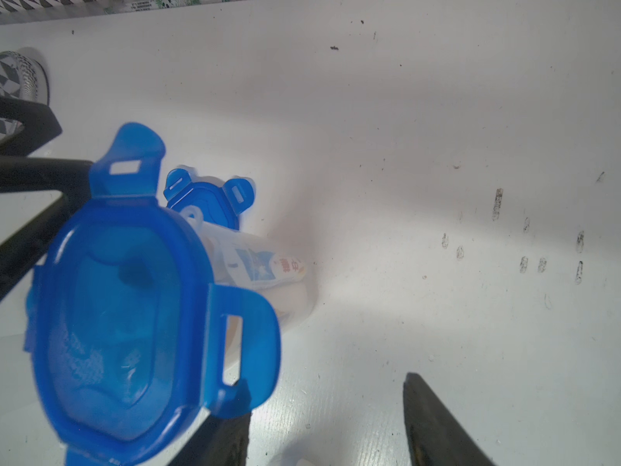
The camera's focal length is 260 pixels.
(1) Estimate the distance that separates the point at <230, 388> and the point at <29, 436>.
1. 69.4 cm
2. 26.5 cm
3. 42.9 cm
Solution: 3
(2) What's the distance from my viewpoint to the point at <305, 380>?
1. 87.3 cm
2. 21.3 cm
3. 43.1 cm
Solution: 2
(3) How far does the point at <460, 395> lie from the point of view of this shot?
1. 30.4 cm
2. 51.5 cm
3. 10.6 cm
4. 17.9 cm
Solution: 4
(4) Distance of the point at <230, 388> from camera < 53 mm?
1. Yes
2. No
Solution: 2
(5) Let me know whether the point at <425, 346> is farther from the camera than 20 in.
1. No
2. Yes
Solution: 1
